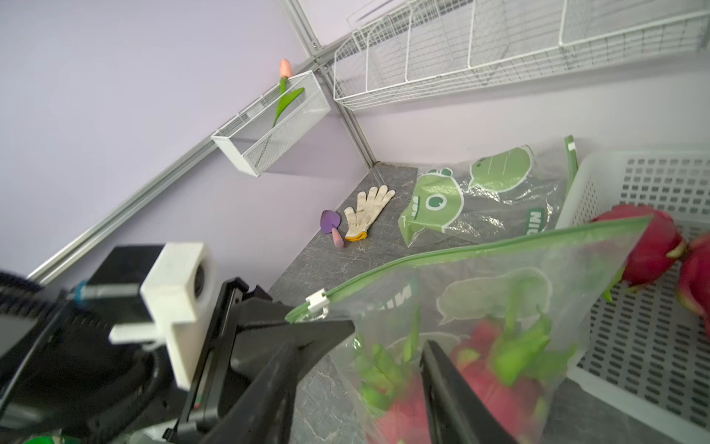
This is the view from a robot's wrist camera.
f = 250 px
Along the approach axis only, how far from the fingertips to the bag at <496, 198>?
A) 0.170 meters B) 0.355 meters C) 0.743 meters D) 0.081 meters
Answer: B
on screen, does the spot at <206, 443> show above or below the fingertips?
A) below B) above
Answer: A
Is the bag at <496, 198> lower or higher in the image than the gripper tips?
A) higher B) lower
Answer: A
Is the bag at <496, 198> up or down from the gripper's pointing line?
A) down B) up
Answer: A
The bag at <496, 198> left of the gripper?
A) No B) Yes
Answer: A
